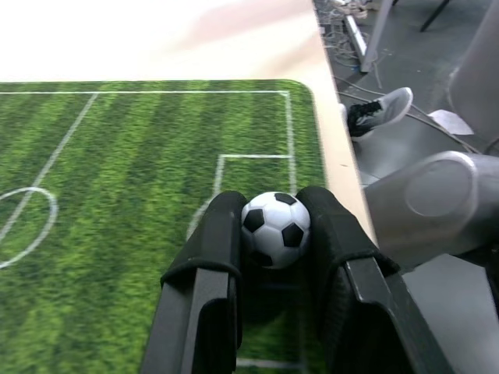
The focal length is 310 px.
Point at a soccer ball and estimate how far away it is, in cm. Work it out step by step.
Pixel: (276, 218)
Opposite edges: (276, 192), (276, 268)
Size in pixels = 268 - 192 = 76 px
Physical size ≈ 2.0 cm
Distance from the camera = focal length · physical size / size in pixels = 310 · 2.0 / 76 = 8.2 cm
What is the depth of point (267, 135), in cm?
14.9
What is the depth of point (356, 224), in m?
0.07
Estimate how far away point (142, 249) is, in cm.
11.0
